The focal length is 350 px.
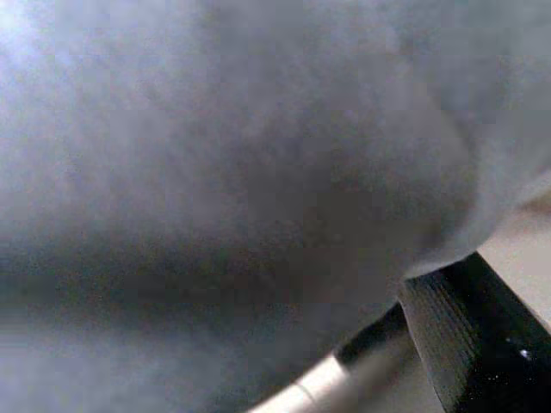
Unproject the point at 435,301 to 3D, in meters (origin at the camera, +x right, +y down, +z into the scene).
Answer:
(0.033, 0.020, 0.071)

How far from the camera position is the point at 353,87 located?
4.8 centimetres

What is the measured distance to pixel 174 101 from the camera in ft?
0.153

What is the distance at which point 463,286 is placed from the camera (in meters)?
0.066

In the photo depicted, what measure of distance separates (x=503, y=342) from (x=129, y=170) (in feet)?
0.220

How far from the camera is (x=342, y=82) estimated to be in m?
0.048

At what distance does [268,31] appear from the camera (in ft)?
0.143

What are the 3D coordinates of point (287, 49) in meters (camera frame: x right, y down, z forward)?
(0.002, -0.021, 0.046)

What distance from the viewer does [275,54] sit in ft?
0.151

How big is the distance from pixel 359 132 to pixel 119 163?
0.116 feet

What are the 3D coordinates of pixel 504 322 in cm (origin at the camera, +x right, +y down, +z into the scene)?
(4.1, 2.1, 6.0)

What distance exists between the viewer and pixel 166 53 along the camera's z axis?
1.74 inches

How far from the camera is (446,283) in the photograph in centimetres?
6.8

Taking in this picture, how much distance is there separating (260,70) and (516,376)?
6.3 cm

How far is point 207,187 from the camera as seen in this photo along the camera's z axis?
0.051 meters
